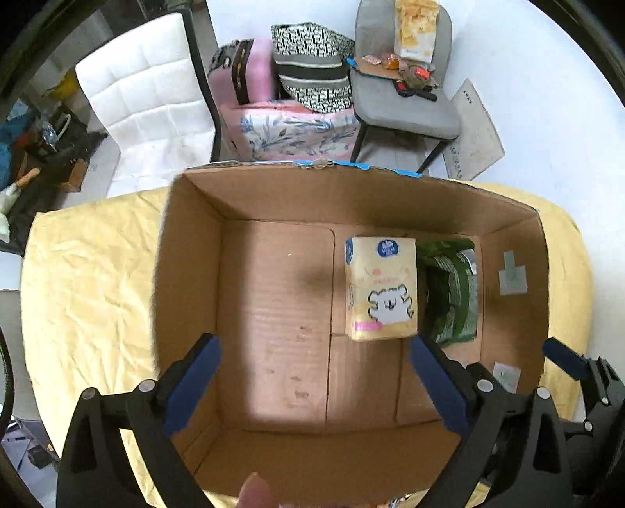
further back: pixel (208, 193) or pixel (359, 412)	Pixel (359, 412).
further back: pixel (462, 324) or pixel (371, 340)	Pixel (371, 340).
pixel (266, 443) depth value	0.190 meters.
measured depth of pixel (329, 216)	0.230 meters.
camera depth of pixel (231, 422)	0.212 meters.
